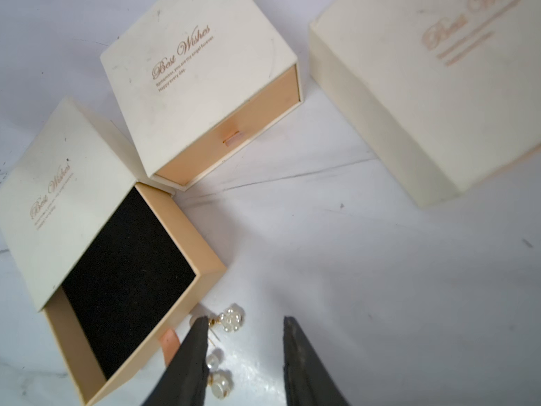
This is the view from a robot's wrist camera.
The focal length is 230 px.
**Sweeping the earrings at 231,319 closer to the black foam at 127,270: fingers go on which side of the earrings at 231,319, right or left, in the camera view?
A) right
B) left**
A

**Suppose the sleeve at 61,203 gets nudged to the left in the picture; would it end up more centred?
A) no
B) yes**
A

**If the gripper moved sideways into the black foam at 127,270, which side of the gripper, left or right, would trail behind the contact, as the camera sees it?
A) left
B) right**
B

